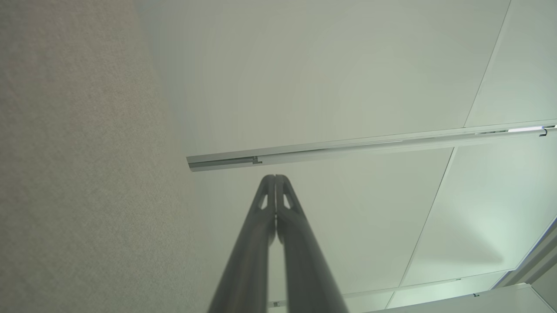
the spot at pixel (511, 166) depth:
91.5 cm.
camera depth of the spot at pixel (367, 219):
98.6 cm.
the spot at pixel (470, 270) observed depth:
130.7 cm.
depth to the spot at pixel (411, 135):
78.9 cm.
the spot at pixel (511, 166) → the spot at pixel (120, 79) length:
141.5 cm.
